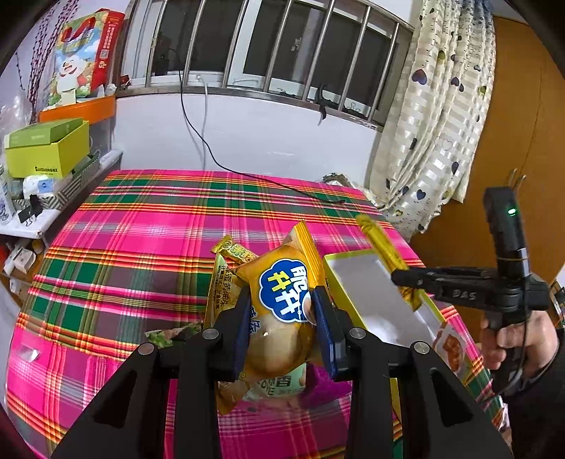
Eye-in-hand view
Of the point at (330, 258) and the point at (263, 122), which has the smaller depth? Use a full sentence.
The point at (330, 258) and the point at (263, 122) differ in depth, and the closer of them is the point at (330, 258).
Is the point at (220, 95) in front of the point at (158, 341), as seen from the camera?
no
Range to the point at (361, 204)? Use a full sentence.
Judging by eye, the point at (361, 204) is 58.9 cm from the camera.
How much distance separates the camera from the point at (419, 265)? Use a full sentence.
From the lens, the point at (419, 265) is about 41.3 cm away.
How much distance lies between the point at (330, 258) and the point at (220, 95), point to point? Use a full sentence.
In the real scene, the point at (330, 258) and the point at (220, 95) are separated by 62.8 cm, point to point.
